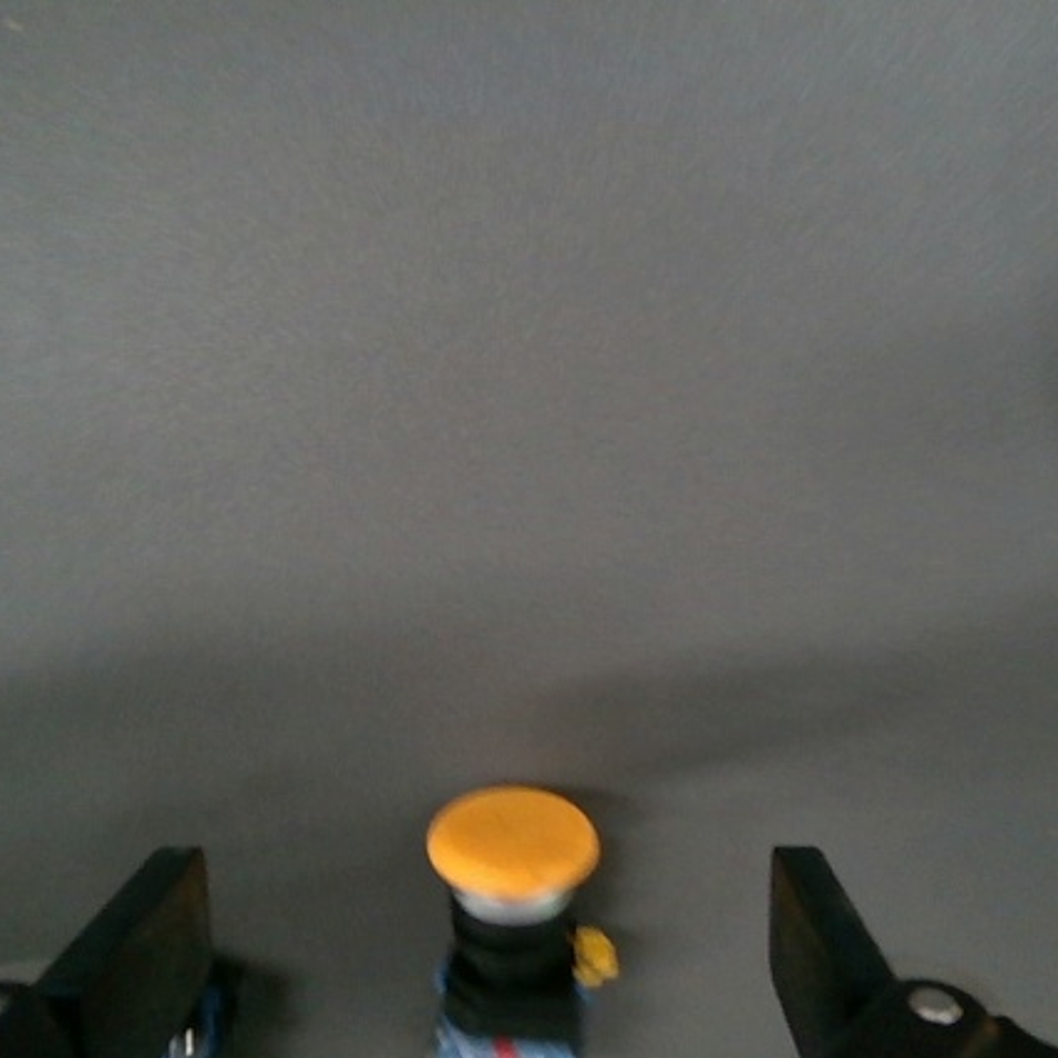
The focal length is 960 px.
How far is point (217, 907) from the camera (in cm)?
25.5
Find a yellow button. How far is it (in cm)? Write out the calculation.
Pixel: (502, 843)
Opposite edges: (428, 844), (597, 844)
Apparent size = 597 - 428 = 169 px
True size ≈ 3.9 cm
Distance = focal length * true size / apparent size = 960 * 3.9 / 169 = 22.2 cm
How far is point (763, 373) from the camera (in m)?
0.216
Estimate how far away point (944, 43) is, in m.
0.199
